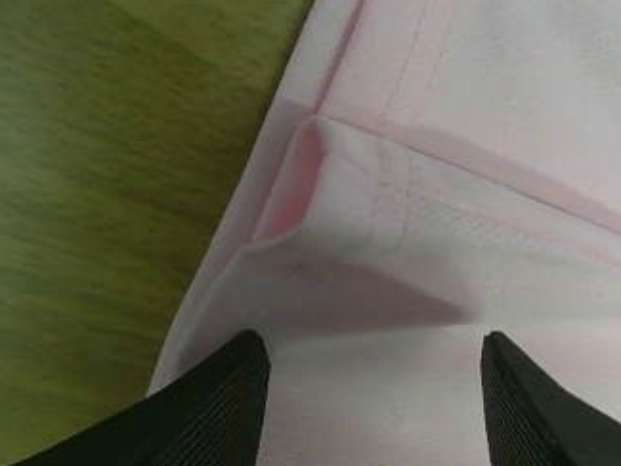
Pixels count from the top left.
From the lens, the surface at (235,163) is about 6 in away.
From the lens, the surface at (90,107) is about 5 in away.
From the lens, the surface at (493,155) is about 6 in away.
From the lens, the surface at (132,144) is about 5 in away.
From the lens, the surface at (342,262) is about 6 in away.
From the lens, the surface at (522,304) is about 6 in away.
The surface at (44,348) lies at roughly 6 in from the camera.
